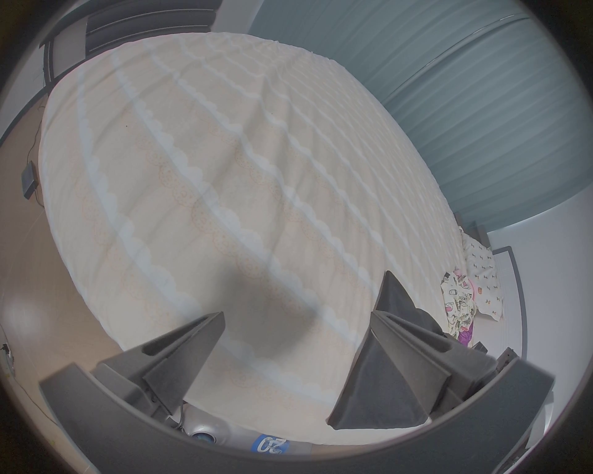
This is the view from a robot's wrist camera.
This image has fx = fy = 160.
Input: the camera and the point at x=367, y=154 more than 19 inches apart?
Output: No
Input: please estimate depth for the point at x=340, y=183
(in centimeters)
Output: From the lens, the point at x=340, y=183 is about 23.7 centimeters away.
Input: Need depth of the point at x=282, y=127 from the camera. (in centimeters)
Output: From the lens, the point at x=282, y=127 is about 20.9 centimeters away.
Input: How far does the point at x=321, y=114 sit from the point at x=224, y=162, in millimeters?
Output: The estimated distance from the point at x=321, y=114 to the point at x=224, y=162 is 261 millimeters.
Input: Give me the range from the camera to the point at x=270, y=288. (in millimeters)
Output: The camera is separated from the point at x=270, y=288 by 139 millimeters.
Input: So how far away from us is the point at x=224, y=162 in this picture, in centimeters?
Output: Looking through the camera, the point at x=224, y=162 is about 15.0 centimeters away.
